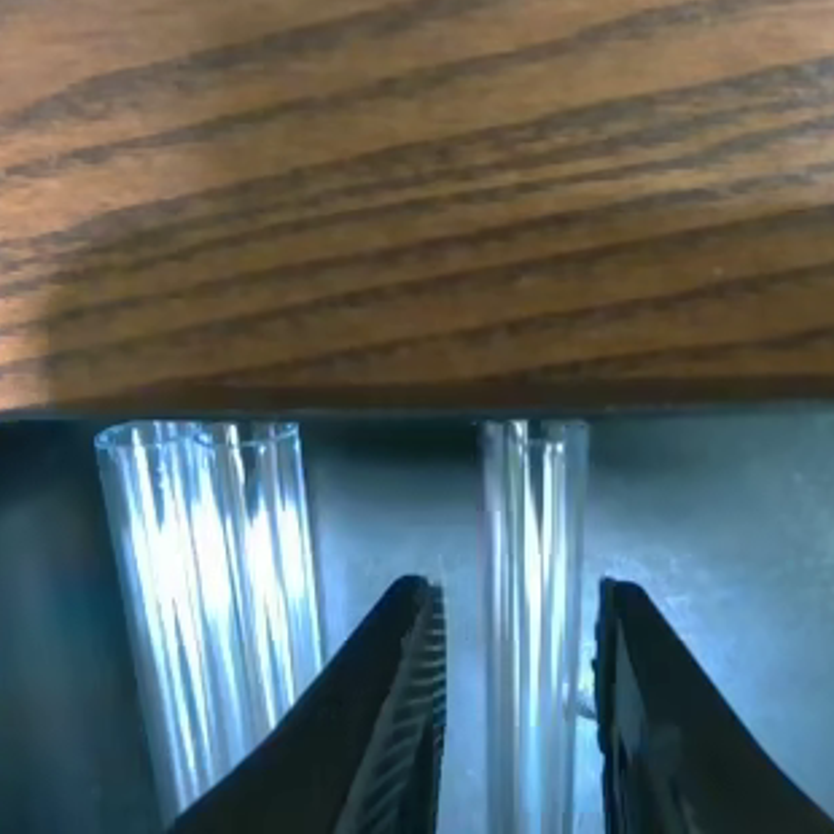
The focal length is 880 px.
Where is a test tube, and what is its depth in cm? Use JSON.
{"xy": [534, 447], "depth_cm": 14.7}
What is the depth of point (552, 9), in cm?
14.0
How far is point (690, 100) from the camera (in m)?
0.141
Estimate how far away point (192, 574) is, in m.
0.154
